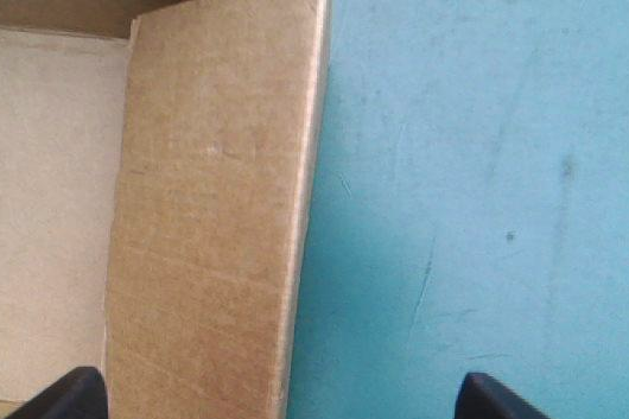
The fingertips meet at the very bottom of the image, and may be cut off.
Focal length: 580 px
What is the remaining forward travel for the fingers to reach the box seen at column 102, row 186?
164 mm
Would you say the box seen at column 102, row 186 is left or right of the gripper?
left
